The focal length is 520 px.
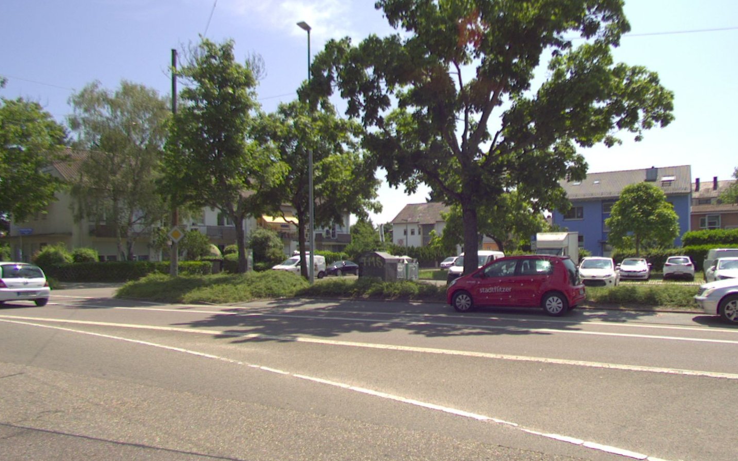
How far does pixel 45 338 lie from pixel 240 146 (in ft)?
44.3

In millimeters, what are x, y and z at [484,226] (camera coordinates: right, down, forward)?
(8805, -286, 38475)

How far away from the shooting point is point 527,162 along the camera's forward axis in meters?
18.6

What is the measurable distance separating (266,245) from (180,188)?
2628cm

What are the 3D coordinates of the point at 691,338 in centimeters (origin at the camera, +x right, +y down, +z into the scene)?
(589, 192, 897)

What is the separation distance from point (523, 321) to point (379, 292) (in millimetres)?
6295

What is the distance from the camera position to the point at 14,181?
3245 cm

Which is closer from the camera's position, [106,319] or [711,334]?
[711,334]

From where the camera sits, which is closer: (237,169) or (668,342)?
(668,342)

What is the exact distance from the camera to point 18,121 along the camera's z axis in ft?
109

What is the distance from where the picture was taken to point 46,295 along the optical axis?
16.3 m

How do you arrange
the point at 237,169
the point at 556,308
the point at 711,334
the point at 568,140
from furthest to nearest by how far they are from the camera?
the point at 237,169 → the point at 568,140 → the point at 556,308 → the point at 711,334

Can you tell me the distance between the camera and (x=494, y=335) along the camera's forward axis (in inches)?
381

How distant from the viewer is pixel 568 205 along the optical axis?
782 inches

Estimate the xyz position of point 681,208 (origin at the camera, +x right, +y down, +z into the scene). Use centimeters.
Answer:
(2830, -195, 4486)

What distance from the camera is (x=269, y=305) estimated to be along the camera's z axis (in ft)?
59.0

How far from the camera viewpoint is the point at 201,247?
3956cm

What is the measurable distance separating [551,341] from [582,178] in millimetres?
8515

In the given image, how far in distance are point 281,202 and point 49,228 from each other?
22.6 meters

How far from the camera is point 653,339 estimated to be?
882 cm

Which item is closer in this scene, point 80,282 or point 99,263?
point 80,282

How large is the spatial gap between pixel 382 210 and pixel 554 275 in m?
19.0

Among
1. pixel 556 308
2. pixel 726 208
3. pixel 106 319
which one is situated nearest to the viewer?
pixel 556 308
